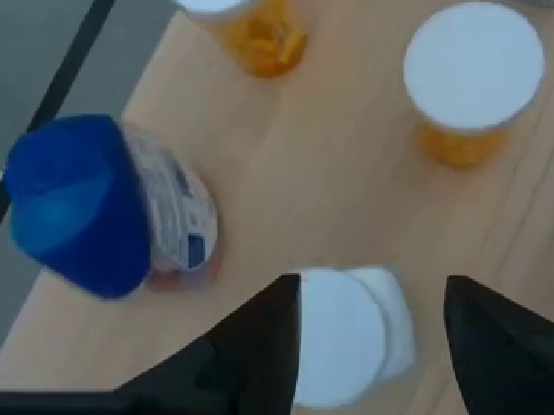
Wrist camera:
distance camera the white-capped pill bottle at (356, 336)
Measure in centimetres.
13.4 cm
At what distance from the camera does the spot at (176, 209) appear in centimetres?
20.0 cm
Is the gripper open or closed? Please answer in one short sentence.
The gripper is open.
Give me the depth of the point at (121, 382). Measure in centimetres.
24.7 cm
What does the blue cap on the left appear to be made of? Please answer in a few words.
Smooth, opaque plastic
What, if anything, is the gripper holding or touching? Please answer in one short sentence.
The gripper does not appear to be holding anything, although a white object with a round top is between its fingers.
